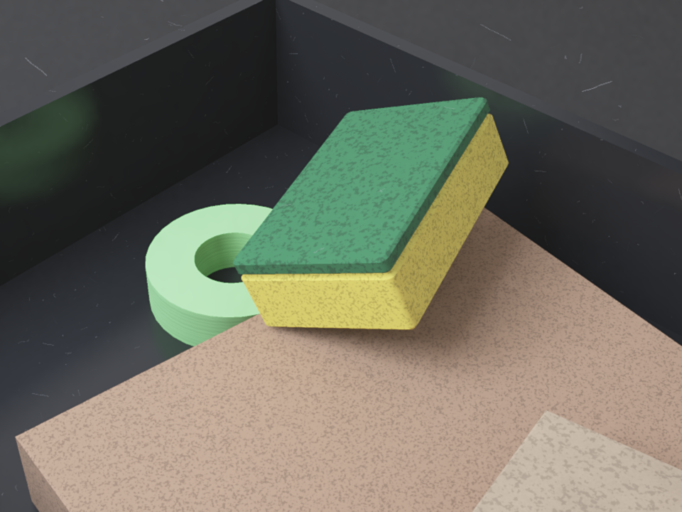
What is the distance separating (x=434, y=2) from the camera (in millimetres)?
665

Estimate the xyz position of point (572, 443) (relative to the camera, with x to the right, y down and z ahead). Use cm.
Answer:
(6.7, 5.4, 31.6)

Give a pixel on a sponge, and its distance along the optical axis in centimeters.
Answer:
(375,217), 36.2 centimeters

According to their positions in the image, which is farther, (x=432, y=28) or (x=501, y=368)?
(x=432, y=28)

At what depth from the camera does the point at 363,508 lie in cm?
33.1

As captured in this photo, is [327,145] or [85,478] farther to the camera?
[327,145]

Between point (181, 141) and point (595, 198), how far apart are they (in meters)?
0.190

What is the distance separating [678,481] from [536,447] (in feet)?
0.132

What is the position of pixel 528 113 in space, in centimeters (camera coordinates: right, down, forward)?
(7.6, -5.8, 43.9)

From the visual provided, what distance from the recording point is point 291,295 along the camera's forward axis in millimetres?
371

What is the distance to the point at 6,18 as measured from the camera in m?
0.637

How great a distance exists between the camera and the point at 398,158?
0.389m

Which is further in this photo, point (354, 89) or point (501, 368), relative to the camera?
point (354, 89)

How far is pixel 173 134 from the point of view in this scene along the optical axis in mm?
496

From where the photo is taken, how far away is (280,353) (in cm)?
38.0

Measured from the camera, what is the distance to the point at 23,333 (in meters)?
0.434

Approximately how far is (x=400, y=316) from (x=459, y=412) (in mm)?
39

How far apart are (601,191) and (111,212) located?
21.3cm
